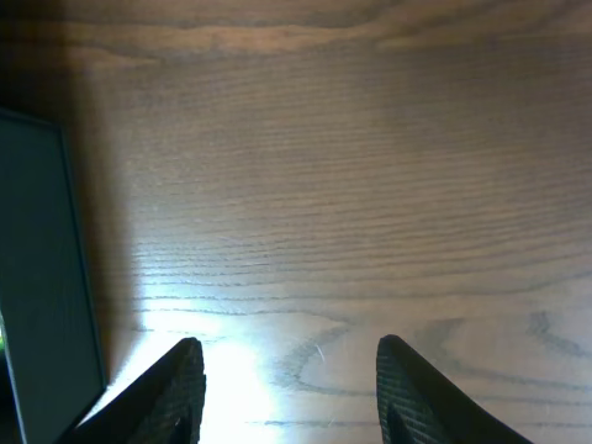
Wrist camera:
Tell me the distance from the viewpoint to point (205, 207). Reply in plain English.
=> About 25.9 cm from the camera.
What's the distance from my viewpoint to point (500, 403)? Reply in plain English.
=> Maybe 28.0 cm.
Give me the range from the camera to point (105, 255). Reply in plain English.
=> About 25.9 cm.
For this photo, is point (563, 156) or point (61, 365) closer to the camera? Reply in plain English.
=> Should be point (61, 365).
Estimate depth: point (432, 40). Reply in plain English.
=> Close to 25.3 cm.
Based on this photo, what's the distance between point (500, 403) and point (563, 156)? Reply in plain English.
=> Best guess: 17.3 cm.
